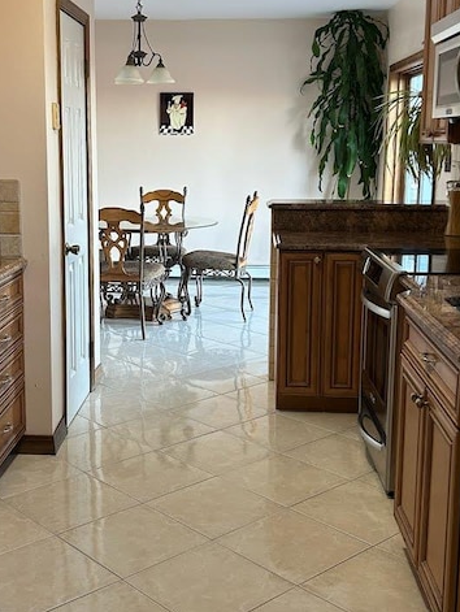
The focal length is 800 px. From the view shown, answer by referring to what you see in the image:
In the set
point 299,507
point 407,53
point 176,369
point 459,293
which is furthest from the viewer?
point 407,53

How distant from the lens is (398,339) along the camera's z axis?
9.89 feet

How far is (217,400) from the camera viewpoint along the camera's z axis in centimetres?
443

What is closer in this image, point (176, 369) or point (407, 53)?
point (176, 369)

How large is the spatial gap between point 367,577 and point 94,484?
1.20 meters

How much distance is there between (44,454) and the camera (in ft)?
11.8

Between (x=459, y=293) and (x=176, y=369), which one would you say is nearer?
(x=459, y=293)

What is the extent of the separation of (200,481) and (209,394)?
1210 mm

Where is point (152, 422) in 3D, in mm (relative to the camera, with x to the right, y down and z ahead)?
(-394, 591, 4045)

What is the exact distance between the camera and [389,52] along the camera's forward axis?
23.3 ft

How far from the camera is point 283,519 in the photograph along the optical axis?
3044mm

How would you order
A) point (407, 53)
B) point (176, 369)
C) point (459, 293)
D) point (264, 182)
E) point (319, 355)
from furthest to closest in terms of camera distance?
point (264, 182) > point (407, 53) > point (176, 369) > point (319, 355) > point (459, 293)

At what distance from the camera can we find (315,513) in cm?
309

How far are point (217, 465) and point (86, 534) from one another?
31.7 inches

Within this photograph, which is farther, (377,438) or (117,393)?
(117,393)

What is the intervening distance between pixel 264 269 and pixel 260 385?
3.60 m

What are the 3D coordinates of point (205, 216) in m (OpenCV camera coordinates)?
(-0.24, -0.90, 7.95)

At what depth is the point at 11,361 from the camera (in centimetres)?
333

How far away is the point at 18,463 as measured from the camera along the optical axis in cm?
350

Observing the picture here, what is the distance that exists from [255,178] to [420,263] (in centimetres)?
472

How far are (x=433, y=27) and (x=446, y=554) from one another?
2.49m

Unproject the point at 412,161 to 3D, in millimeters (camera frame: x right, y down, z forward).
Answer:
(1305, -1037, 5752)

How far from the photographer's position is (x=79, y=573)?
103 inches
